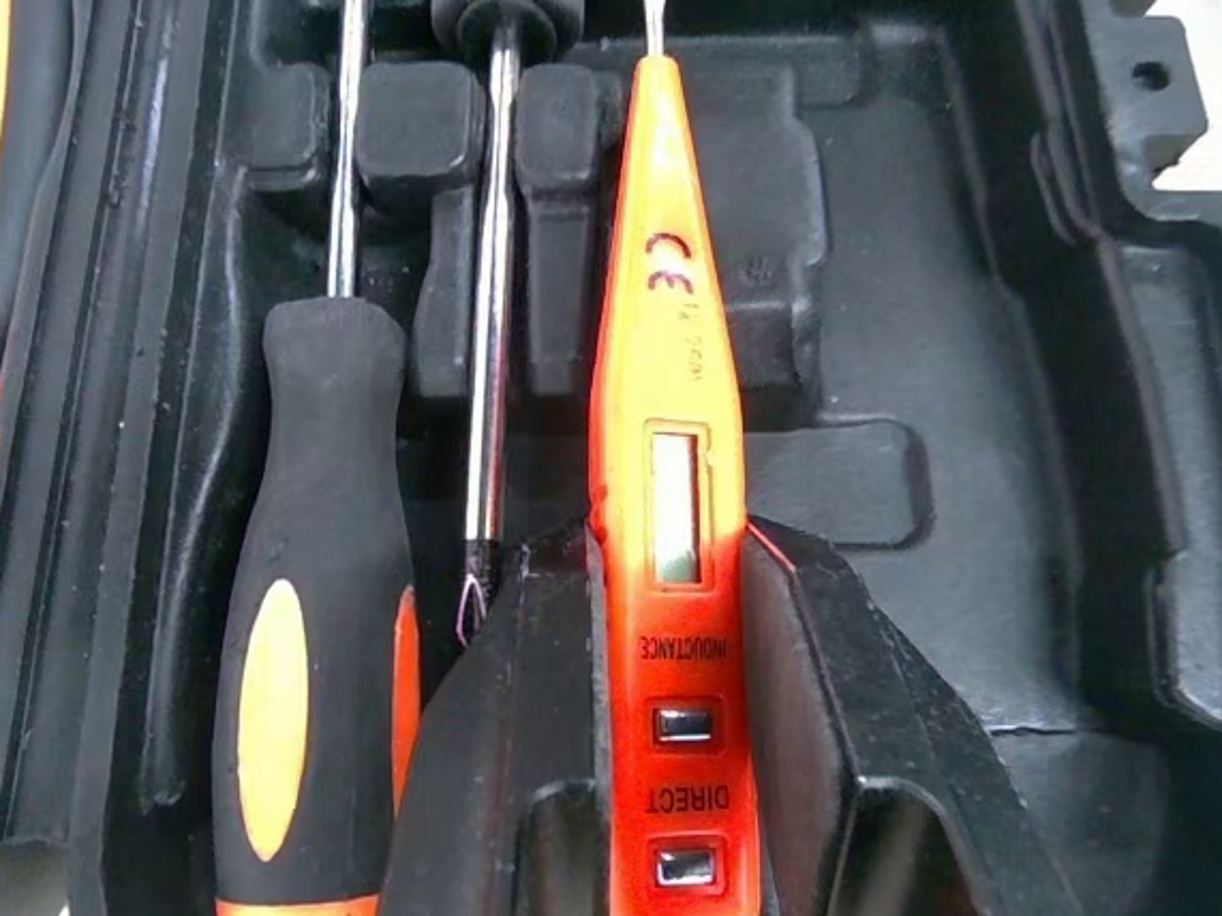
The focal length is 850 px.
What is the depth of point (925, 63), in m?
0.140
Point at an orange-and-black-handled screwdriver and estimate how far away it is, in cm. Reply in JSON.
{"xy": [317, 694], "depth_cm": 9.5}
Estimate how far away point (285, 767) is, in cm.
9.3
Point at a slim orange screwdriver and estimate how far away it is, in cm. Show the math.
Pixel: (664, 501)
Edges: (591, 469), (743, 463)
Span in pixels = sqrt((743 - 591)^2 + (469 - 463)^2) = 152 px
Real span ≈ 1.7 cm
Depth = focal length * real span / span in pixels = 850 * 1.7 / 152 = 9.5 cm
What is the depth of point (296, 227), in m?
0.123
